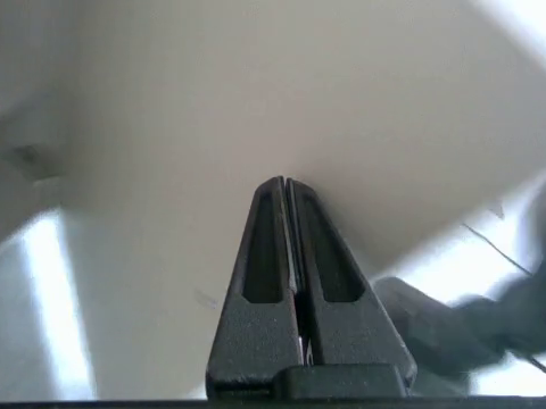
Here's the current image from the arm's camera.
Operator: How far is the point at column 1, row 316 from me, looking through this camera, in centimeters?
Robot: The distance from the camera to the point at column 1, row 316 comes out to 60.8 cm.
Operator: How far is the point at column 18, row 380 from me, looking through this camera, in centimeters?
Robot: The distance from the camera to the point at column 18, row 380 comes out to 58.5 cm.
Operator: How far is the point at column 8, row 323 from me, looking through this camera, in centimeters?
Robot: The distance from the camera to the point at column 8, row 323 comes out to 61.0 cm.
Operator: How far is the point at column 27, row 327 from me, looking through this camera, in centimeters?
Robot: The distance from the camera to the point at column 27, row 327 comes out to 62.5 cm.
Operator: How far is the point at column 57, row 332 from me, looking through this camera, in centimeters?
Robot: The distance from the camera to the point at column 57, row 332 comes out to 65.1 cm.
